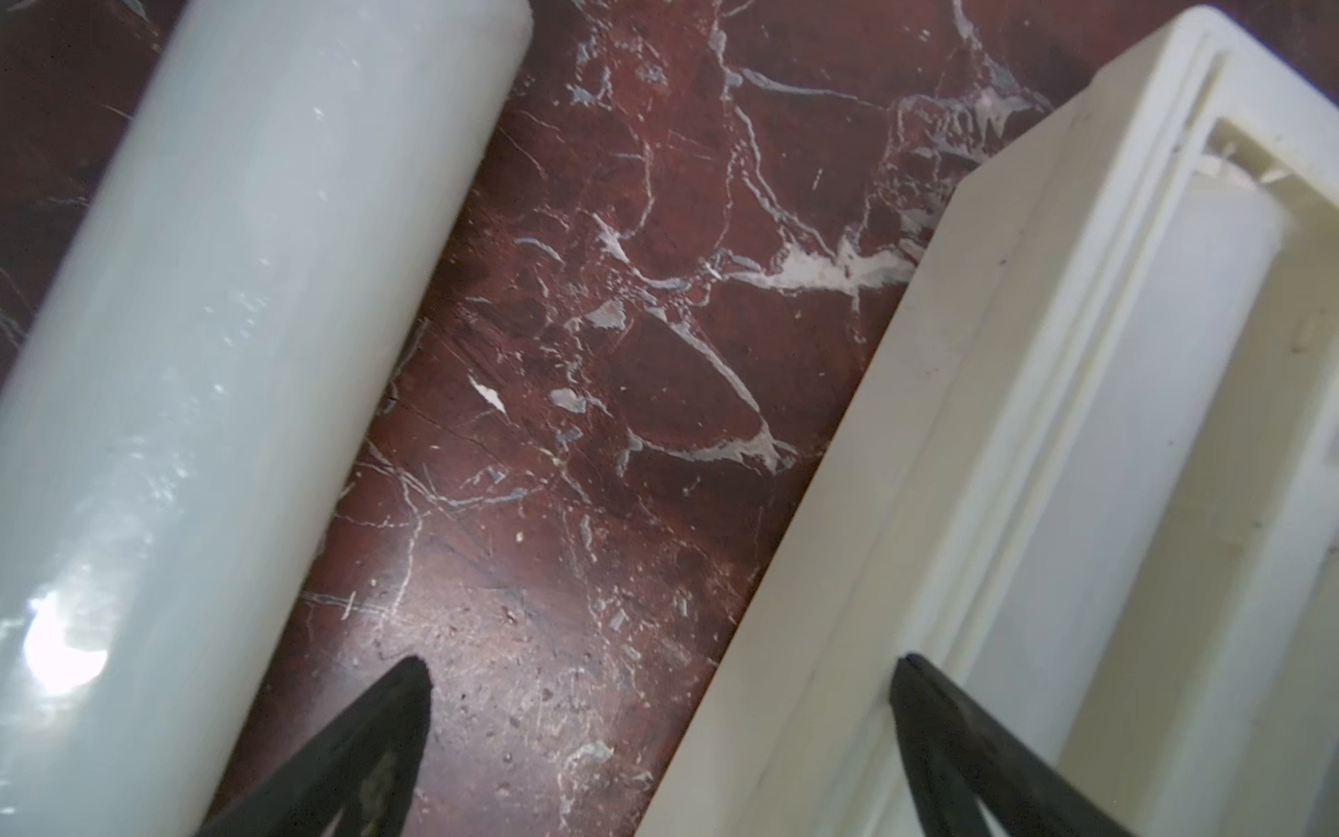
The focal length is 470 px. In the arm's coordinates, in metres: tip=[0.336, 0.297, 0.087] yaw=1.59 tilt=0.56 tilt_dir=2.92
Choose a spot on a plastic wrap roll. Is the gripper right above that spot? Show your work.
Plastic wrap roll: pixel (197, 381)
Where the gripper would land: (630, 581)
Gap right in the image: about -0.099 m
Gap up in the image: about 0.056 m
Image right, in the arm's axes = (cos(yaw), sin(yaw)) = (cos(1.59), sin(1.59)) = (-0.019, 1.000)
Image up, in the arm's axes = (-sin(yaw), cos(yaw)) = (-1.000, -0.019)
Move = gap right * image right + gap up * image up = -0.099 * (-0.019, 1.000) + 0.056 * (-1.000, -0.019) = (-0.054, -0.100) m
New position = tip + move = (0.336, 0.297) + (-0.054, -0.100) = (0.282, 0.197) m
Length of the move = sqrt((-0.054)^2 + (-0.100)^2) = 0.114 m
Lined up (within 0.02 m)? 0.114 >= 0.02, so no
